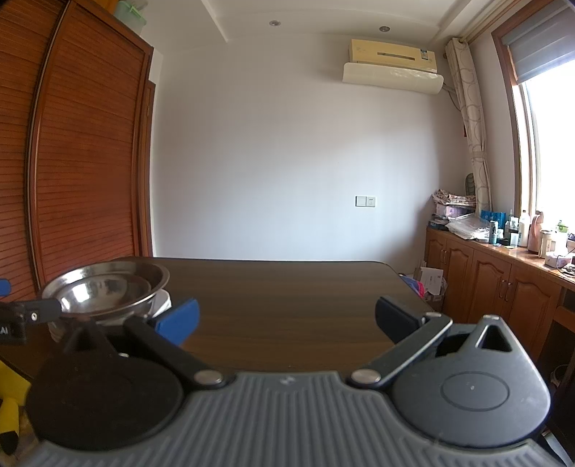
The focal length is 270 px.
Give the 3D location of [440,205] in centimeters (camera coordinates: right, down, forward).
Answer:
(125.5, -23.5, 193.7)

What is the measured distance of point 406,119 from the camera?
6.634ft

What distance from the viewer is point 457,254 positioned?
1.61m

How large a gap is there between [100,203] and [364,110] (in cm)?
206.1

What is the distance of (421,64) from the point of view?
1.76 m

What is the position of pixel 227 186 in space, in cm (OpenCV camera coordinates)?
(-52.0, -40.5, 225.8)

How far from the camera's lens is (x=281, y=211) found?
2.25 meters

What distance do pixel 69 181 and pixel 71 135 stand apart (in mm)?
189

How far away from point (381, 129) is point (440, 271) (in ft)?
4.18

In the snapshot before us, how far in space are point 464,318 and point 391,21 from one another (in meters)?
2.40

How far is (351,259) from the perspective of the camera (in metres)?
2.25

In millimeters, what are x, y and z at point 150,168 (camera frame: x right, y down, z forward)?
(-1323, -631, 2293)

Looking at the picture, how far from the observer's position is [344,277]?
495 mm

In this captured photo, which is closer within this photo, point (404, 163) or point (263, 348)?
point (263, 348)

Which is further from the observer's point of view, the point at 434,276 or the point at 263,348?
the point at 434,276

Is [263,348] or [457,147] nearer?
[263,348]

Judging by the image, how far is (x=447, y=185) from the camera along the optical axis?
2064 millimetres

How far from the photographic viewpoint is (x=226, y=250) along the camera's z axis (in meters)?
2.35

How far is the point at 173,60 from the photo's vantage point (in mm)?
2110

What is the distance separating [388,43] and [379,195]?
1.54m

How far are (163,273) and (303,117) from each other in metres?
2.15
